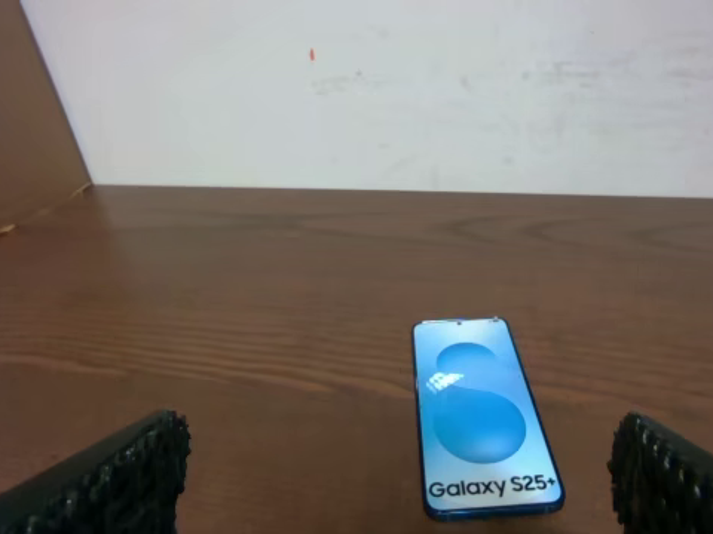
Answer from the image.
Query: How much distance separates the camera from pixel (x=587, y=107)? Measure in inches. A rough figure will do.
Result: ~20 in
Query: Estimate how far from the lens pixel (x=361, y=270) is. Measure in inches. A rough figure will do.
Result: ~18 in
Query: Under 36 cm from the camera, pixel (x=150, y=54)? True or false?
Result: false
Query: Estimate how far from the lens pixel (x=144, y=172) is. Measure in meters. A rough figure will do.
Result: ~0.69 m
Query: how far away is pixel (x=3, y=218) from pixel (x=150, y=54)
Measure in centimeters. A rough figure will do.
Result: ~26 cm
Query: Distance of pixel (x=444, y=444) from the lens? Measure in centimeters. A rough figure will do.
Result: ~28 cm
